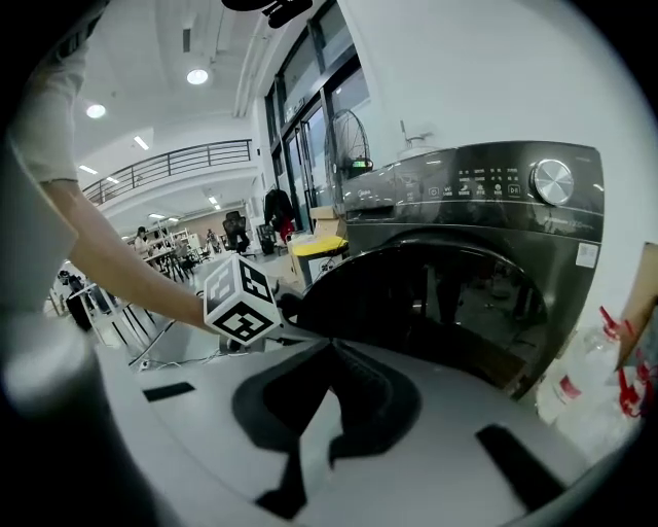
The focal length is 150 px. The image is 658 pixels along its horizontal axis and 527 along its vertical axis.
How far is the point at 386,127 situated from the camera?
89.6cm

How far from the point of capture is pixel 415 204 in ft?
0.911

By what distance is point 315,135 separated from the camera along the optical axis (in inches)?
82.97

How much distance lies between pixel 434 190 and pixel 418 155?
0.252 ft

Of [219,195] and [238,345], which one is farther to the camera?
[219,195]

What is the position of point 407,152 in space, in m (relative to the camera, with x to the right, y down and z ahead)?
(0.242, -0.347, 0.400)

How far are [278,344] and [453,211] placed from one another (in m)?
0.355

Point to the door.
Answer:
(441, 300)

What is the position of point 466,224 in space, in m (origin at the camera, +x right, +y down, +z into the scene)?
(0.228, -0.063, 0.209)

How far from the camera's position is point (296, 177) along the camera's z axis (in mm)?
2984

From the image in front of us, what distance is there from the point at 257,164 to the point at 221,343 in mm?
5555

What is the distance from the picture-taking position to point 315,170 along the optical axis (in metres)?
2.405

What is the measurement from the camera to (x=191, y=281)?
104.78 inches

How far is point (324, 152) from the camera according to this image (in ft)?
6.745

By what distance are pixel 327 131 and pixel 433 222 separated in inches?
91.44

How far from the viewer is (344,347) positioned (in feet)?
0.307

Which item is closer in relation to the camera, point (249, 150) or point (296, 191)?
point (296, 191)

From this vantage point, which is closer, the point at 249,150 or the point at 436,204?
the point at 436,204
